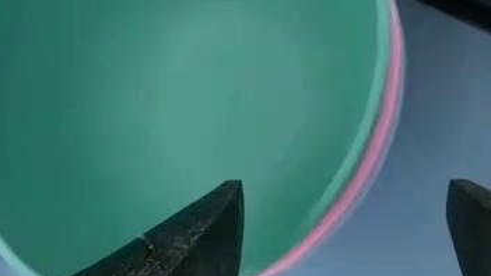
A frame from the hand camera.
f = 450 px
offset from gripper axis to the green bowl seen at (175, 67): left: 63 mm and up: 13 mm
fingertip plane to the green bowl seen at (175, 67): 85 mm
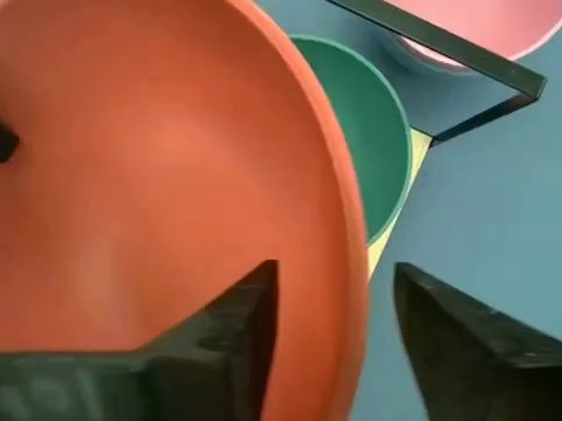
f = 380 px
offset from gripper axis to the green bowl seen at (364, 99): right: 29 mm and up: 38 mm
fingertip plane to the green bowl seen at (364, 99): 159 mm
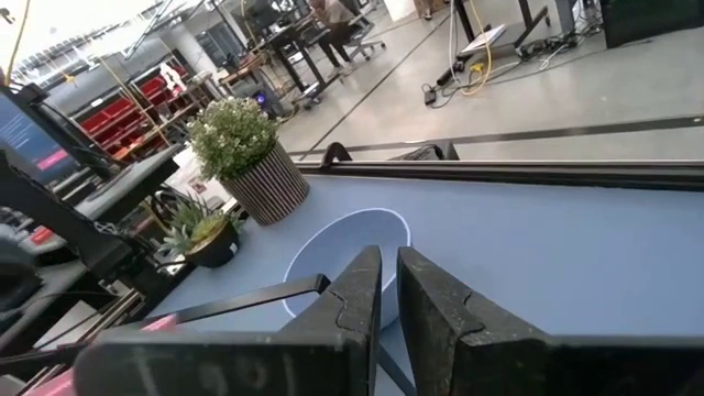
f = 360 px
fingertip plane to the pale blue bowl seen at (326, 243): 231 mm
